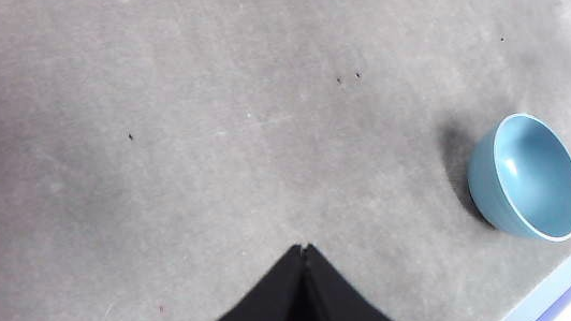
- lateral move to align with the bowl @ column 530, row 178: 0.232 metres right
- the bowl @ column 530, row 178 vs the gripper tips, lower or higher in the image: higher
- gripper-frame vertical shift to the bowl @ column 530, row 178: 0.119 metres down
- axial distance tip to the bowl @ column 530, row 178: 0.358 metres
